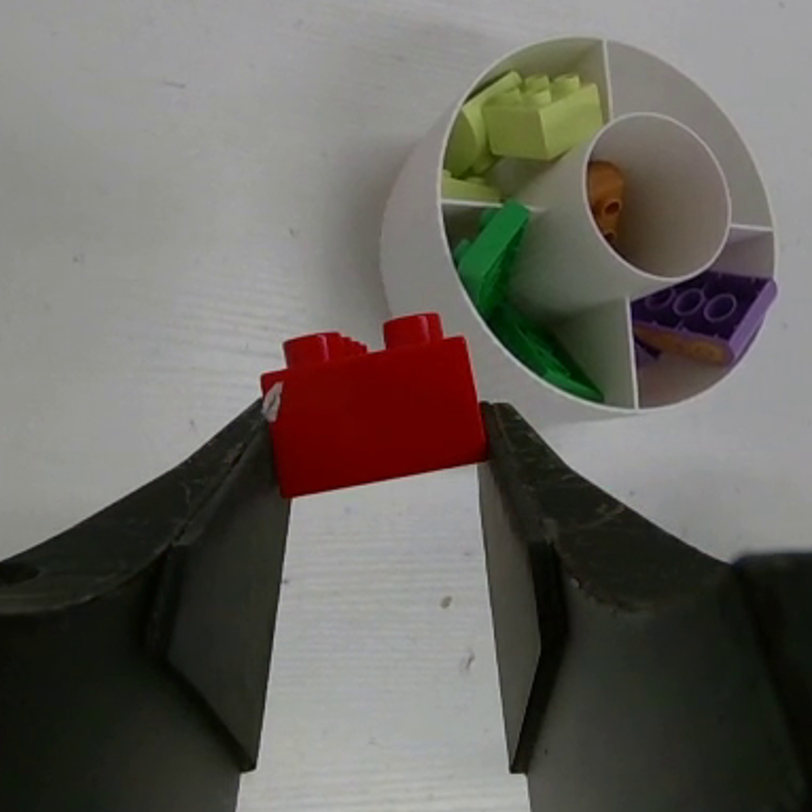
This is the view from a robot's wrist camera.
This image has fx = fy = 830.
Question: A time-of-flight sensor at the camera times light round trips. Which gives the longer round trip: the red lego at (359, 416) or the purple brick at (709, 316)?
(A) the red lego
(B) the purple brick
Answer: B

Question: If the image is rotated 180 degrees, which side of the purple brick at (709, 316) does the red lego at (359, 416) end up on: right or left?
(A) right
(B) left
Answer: A

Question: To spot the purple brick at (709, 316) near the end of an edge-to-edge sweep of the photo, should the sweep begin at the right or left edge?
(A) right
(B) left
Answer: B

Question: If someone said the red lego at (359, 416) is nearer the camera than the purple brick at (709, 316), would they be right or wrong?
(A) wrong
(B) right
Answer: B

